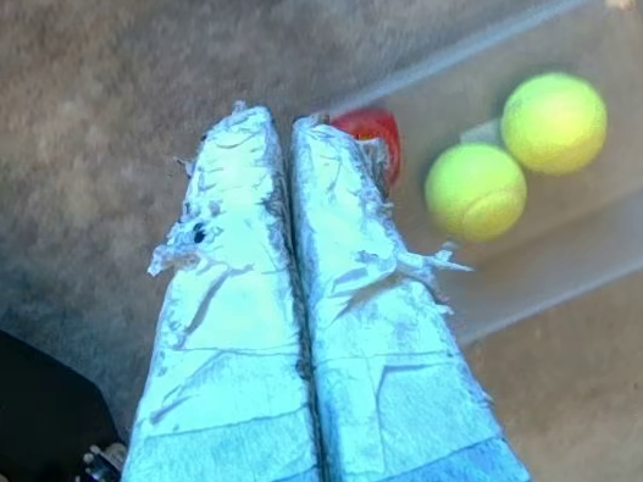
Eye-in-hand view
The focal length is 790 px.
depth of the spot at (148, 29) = 52.4 centimetres
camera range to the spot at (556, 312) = 63.0 centimetres
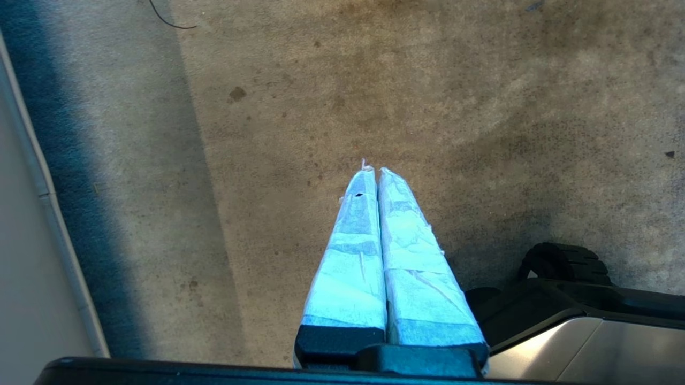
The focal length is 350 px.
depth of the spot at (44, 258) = 39.8 centimetres
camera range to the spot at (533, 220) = 56.1 centimetres
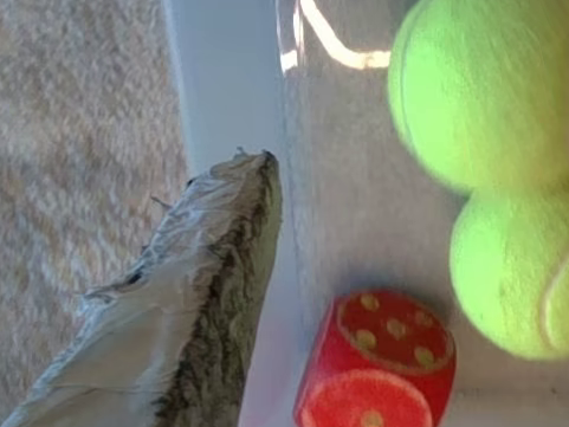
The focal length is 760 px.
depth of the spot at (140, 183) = 29.8 centimetres
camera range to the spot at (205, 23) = 21.1 centimetres
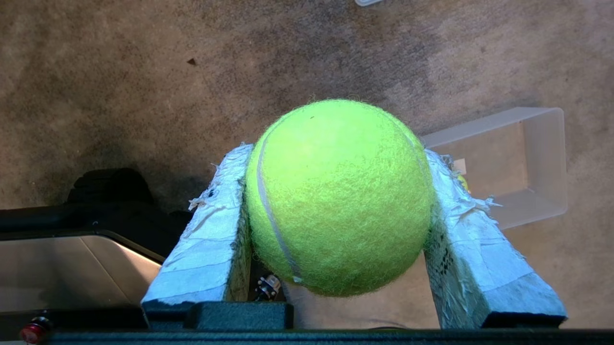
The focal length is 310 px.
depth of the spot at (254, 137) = 53.0 centimetres
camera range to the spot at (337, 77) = 49.3 centimetres
